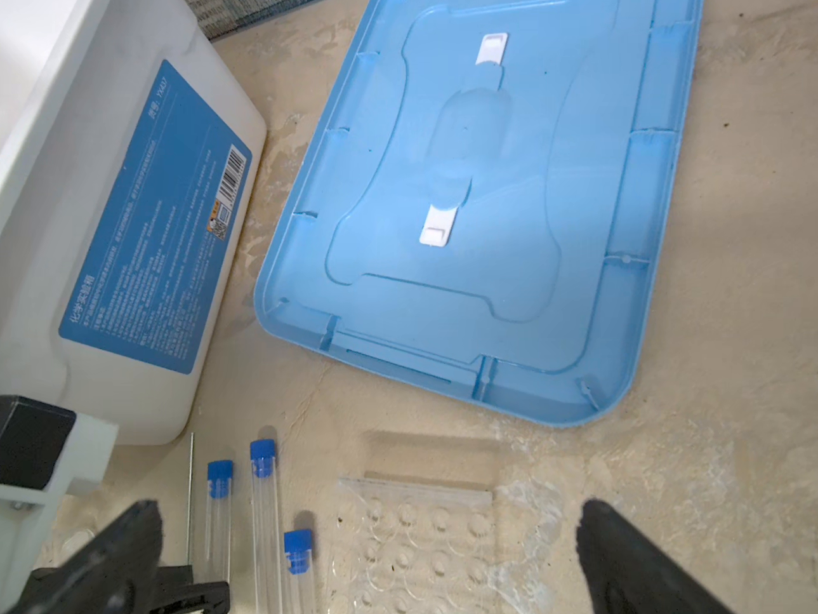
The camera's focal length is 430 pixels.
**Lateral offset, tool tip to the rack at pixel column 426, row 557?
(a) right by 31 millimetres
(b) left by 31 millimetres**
(a) right by 31 millimetres

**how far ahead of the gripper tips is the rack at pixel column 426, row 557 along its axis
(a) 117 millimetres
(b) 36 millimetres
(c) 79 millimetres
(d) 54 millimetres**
(c) 79 millimetres

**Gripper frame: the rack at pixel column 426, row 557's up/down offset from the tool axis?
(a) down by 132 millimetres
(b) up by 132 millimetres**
(a) down by 132 millimetres

